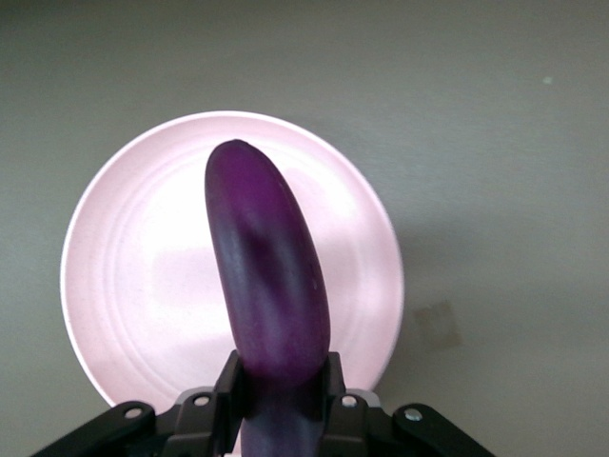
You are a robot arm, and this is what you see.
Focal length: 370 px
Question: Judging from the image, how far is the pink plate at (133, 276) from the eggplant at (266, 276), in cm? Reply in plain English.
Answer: Taking depth into account, the pink plate at (133, 276) and the eggplant at (266, 276) are 13.6 centimetres apart.

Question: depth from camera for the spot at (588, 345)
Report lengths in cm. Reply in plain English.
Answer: The depth of the spot at (588, 345) is 21.5 centimetres.

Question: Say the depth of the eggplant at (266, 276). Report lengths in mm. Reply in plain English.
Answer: Looking through the camera, the eggplant at (266, 276) is about 135 millimetres away.

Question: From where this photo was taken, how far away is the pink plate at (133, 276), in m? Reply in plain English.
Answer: The pink plate at (133, 276) lies at roughly 0.231 metres from the camera.

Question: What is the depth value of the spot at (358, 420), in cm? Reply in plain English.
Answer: From where the picture was taken, the spot at (358, 420) is about 10.6 centimetres away.

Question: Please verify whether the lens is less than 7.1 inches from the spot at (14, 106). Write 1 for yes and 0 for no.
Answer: 0

